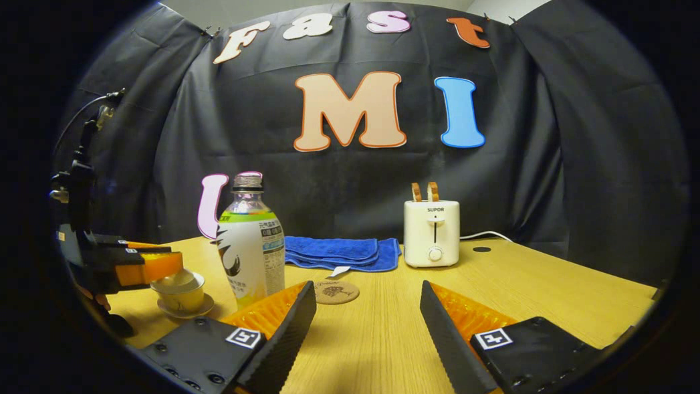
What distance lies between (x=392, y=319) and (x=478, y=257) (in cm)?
35.0

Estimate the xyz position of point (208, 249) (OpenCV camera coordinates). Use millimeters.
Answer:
(-471, 197, 577)

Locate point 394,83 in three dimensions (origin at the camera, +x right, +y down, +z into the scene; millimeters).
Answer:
(149, -455, 648)

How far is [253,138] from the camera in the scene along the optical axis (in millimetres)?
747

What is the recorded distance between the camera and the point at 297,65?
70.5 cm

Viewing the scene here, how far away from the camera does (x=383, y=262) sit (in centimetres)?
49.8

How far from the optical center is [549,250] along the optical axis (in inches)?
17.82

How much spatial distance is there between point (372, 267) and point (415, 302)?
186 millimetres

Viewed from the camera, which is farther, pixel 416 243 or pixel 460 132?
pixel 460 132

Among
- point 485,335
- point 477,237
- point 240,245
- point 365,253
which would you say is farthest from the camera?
point 477,237

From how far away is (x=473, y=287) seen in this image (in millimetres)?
313

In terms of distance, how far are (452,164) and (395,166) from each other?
0.20 m

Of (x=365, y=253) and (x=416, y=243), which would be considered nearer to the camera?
(x=416, y=243)

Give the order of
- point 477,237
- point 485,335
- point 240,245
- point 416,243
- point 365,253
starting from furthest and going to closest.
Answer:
1. point 477,237
2. point 365,253
3. point 416,243
4. point 240,245
5. point 485,335

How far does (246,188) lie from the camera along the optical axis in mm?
182

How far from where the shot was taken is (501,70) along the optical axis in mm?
548

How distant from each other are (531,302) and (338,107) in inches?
31.33

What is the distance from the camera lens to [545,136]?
0.49 meters

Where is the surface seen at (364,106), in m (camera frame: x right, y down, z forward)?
(0.042, -0.352, 0.669)

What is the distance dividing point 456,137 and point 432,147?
0.10 m

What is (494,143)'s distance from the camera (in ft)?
1.91

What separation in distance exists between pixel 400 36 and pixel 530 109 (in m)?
0.64

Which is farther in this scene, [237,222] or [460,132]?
[460,132]
